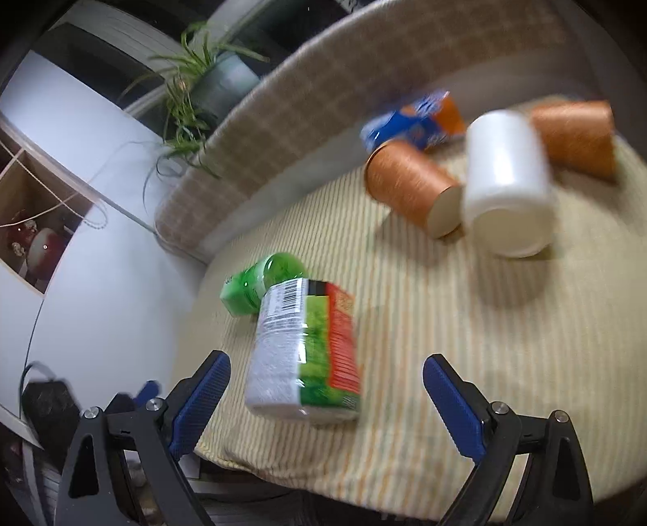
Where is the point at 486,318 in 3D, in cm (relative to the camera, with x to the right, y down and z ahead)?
(11.6, 3.8, 14.9)

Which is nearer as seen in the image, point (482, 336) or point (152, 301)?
point (482, 336)

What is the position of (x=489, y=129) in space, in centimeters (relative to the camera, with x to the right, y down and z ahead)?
(12.3, -10.3, 13.9)

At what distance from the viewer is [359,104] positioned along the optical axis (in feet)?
0.99

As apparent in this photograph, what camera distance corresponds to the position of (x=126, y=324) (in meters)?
0.46

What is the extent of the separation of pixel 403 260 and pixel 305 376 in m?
0.14

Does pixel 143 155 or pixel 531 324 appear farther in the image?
pixel 143 155

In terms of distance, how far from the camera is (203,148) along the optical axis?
375 mm

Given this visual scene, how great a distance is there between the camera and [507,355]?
0.12m

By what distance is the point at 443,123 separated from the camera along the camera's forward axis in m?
0.23

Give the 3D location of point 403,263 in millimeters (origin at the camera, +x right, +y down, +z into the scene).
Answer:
(73, 0, 225)

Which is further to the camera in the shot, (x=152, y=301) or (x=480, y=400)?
(x=152, y=301)

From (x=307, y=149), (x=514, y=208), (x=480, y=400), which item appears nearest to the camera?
(x=480, y=400)

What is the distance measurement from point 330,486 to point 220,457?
185 mm

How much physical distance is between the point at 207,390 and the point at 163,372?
0.59 m

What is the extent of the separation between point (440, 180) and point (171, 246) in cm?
69.7

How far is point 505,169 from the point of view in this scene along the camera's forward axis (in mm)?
119

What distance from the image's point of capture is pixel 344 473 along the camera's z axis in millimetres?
147

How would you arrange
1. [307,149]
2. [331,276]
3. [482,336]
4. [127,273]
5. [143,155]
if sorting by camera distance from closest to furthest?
[482,336] → [331,276] → [307,149] → [127,273] → [143,155]

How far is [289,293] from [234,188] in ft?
1.14

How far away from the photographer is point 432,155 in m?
0.27

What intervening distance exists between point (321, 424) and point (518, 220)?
218mm

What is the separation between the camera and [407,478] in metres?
0.12
